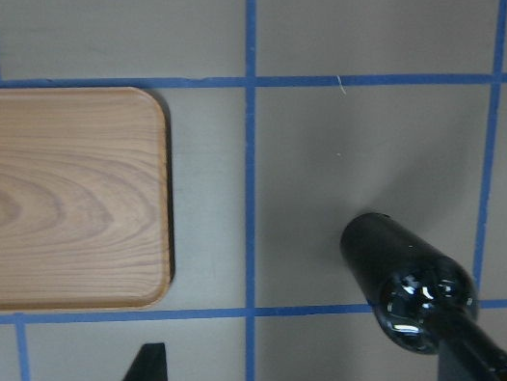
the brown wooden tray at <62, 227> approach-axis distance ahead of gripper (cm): 29.1
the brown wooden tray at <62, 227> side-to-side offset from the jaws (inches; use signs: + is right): -8.6
